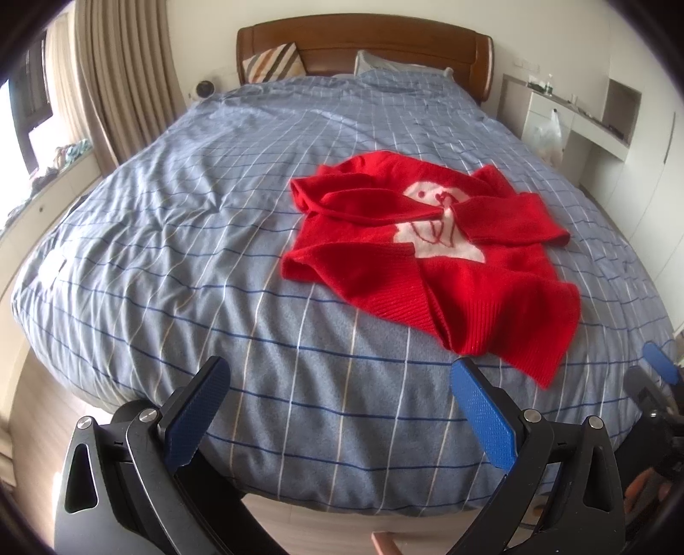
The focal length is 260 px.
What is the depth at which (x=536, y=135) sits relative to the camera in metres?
1.13

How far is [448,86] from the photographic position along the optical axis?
1.09 metres

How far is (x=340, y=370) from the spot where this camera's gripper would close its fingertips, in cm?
9.3

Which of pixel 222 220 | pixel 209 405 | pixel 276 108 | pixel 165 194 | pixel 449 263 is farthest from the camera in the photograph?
pixel 276 108

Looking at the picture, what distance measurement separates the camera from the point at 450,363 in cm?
21.1

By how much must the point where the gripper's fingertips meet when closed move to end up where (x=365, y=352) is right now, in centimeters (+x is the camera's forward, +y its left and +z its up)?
(9.1, -2.4, -2.4)

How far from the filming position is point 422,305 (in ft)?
0.69

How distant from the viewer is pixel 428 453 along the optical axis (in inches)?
7.17

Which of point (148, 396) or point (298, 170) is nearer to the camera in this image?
point (148, 396)

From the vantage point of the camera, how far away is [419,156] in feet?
1.59

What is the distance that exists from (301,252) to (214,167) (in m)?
0.39

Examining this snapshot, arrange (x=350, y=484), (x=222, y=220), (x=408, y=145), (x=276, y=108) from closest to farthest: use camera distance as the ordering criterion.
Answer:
(x=350, y=484)
(x=222, y=220)
(x=408, y=145)
(x=276, y=108)

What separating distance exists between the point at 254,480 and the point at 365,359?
0.510ft

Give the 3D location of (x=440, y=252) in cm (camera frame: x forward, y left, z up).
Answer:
(27.4, -11.3, 3.5)

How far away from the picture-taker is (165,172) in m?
0.49

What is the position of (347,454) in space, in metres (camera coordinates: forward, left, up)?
(0.187, -0.008, -0.141)

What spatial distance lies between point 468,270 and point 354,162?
1.014ft

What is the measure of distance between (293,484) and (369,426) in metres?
0.09

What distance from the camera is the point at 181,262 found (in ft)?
0.97

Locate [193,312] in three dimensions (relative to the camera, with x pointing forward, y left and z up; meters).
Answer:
(0.246, 0.150, -0.029)

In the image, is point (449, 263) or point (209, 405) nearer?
point (209, 405)

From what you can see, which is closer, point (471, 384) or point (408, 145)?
point (471, 384)

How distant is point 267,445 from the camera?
191mm

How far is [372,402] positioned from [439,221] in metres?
0.22

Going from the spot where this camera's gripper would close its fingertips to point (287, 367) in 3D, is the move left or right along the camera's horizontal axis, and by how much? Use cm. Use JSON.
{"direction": "left", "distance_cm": 4.4}

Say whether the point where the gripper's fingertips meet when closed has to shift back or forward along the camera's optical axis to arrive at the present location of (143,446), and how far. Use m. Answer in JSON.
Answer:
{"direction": "back", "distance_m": 0.083}

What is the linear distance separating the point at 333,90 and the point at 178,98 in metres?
1.64
